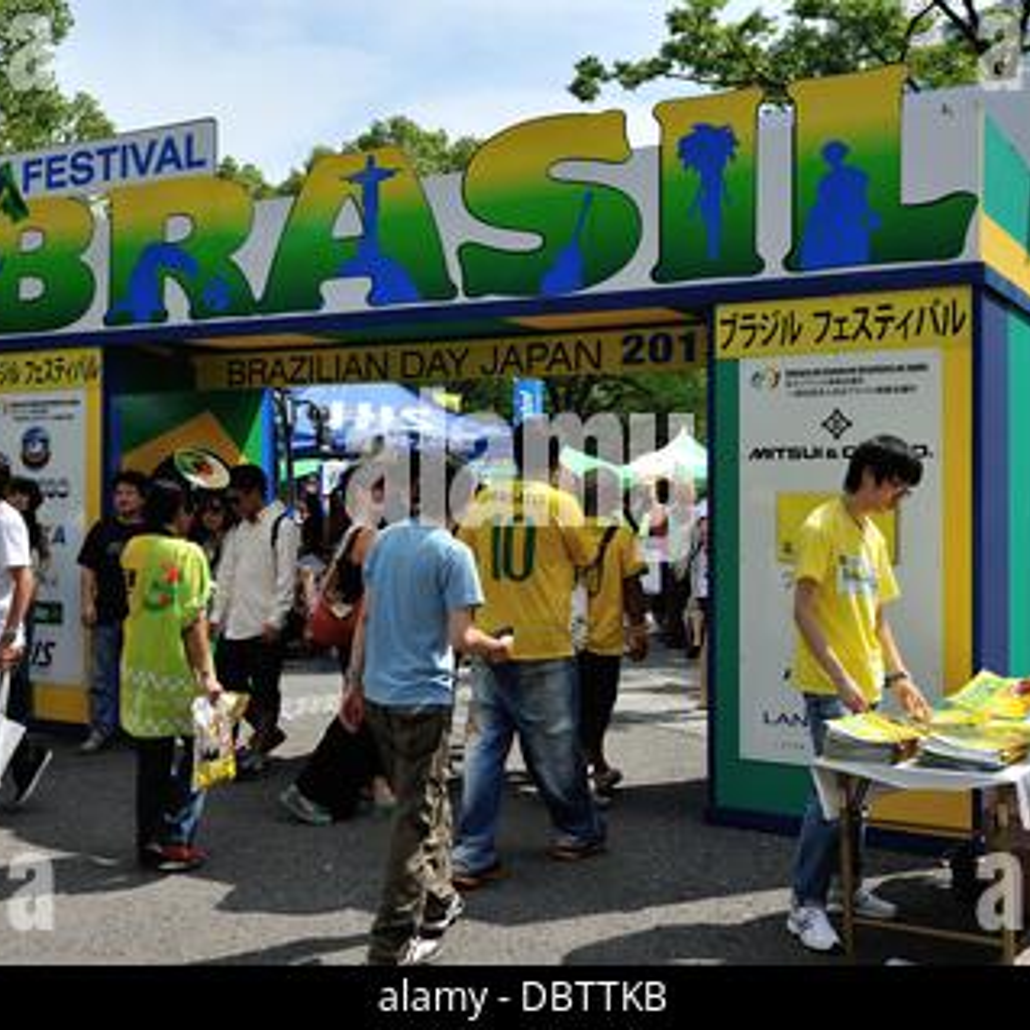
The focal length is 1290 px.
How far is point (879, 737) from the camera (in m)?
4.336
